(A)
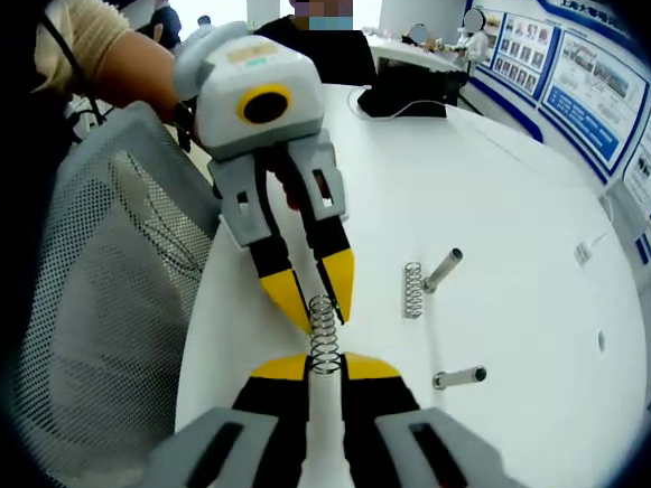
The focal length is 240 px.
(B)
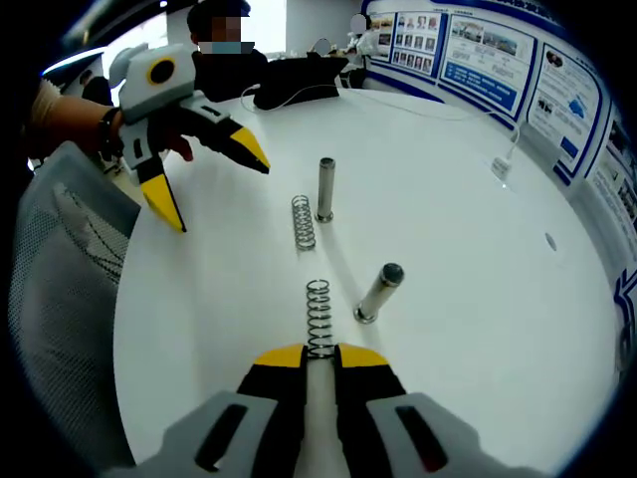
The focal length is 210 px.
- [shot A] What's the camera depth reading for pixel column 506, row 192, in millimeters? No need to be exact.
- Depth: 317 millimeters.
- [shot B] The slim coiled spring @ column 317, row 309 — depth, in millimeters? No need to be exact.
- Depth: 138 millimeters.
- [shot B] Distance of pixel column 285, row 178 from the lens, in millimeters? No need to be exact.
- Somewhere near 221 millimeters.
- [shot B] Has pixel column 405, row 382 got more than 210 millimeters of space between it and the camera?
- no
